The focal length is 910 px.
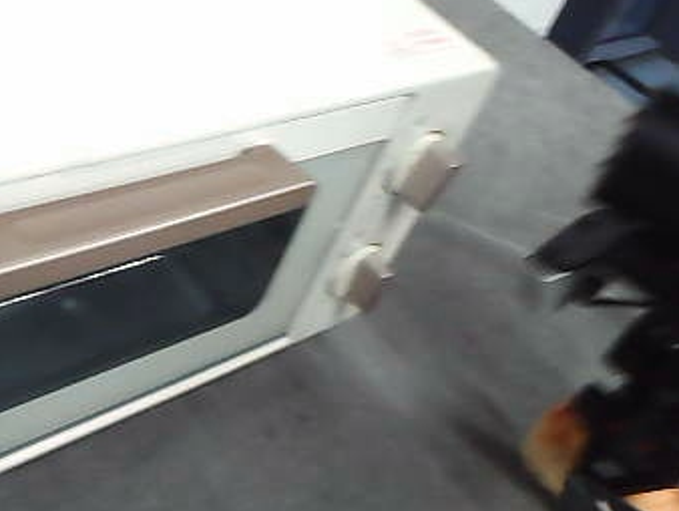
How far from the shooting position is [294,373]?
1.741 ft

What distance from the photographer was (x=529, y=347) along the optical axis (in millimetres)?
633

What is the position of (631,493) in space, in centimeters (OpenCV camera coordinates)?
(14.7, 12.0, 47.0)

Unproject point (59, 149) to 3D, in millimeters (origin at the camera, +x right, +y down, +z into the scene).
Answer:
(-85, -32, 272)

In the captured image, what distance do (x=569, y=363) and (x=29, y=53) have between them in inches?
17.64

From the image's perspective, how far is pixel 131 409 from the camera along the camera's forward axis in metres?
0.430

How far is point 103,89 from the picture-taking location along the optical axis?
302mm

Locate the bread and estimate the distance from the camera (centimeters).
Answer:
(559,447), 50.5 centimeters

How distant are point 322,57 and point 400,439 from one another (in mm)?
243

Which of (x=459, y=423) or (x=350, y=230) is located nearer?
(x=350, y=230)

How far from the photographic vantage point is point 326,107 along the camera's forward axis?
0.355 meters

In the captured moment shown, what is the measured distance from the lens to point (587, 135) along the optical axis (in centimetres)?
91.0

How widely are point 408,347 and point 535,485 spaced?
0.113m

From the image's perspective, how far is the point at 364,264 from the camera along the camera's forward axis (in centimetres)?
48.0

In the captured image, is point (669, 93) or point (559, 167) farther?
point (559, 167)

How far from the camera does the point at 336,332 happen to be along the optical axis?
57.0cm

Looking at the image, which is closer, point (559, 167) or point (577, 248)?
point (577, 248)

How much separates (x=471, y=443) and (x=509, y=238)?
227 mm
